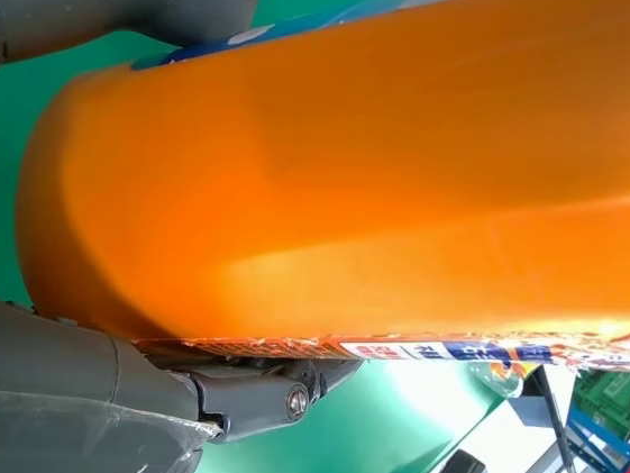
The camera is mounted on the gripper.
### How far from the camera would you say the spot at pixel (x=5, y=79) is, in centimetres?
I'd say 18.3 cm.

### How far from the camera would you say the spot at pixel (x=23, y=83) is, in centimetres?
I'd say 18.7 cm.

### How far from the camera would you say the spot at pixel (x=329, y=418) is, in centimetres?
I'd say 47.6 cm.

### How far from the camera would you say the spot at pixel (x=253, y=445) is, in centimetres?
I'd say 41.4 cm.

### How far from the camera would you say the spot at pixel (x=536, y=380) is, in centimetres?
I'd say 77.6 cm.

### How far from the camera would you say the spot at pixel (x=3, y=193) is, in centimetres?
I'd say 20.0 cm.

